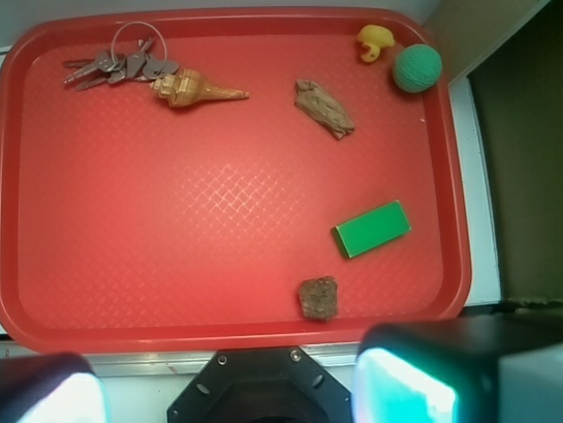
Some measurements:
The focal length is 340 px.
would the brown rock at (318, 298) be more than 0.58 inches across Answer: Yes.
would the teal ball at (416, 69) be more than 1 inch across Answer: Yes.
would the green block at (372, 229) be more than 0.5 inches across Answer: Yes.
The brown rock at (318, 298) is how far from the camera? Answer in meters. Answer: About 0.260 meters.
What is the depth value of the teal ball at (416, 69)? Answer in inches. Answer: About 10.9 inches.
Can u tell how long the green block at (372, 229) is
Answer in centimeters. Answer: About 6.3 centimeters.
